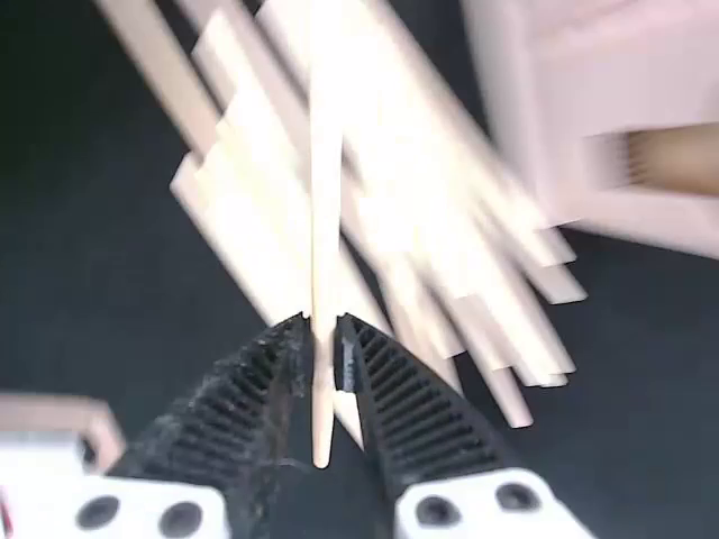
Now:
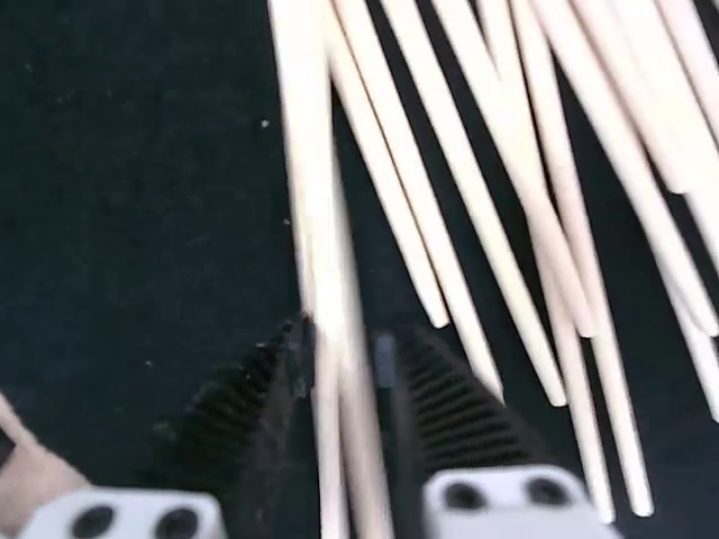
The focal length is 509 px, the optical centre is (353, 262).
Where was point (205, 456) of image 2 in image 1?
on the gripper
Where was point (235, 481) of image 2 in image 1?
on the gripper
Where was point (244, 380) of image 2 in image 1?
on the gripper
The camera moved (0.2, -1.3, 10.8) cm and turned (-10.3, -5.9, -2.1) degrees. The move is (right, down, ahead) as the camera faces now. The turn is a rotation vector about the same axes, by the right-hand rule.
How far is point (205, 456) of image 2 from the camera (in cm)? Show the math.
In image 1: it moves with the camera, so can't triangulate
Depth by eye ≈ 8.7 cm
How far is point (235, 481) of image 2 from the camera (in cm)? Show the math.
In image 1: it moves with the camera, so can't triangulate
Depth by eye ≈ 8.3 cm
